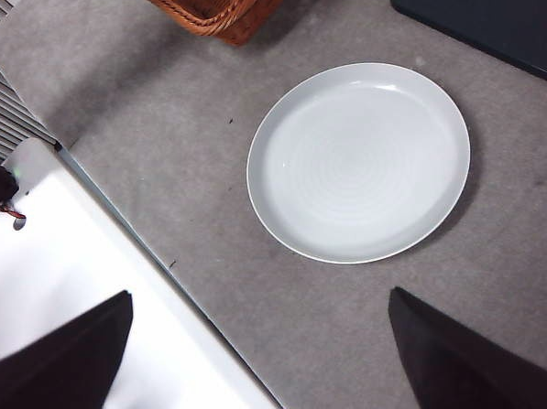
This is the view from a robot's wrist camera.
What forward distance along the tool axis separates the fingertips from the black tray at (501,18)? Around 28.4 centimeters
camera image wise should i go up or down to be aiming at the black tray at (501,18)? Up
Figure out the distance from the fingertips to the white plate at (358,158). Around 26.3 centimeters
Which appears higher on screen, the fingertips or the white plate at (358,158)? The white plate at (358,158)
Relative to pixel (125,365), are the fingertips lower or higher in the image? Higher
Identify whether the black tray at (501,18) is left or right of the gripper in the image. Right
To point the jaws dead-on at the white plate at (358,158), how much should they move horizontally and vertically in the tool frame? 8.5 centimeters right; 2.3 centimeters down
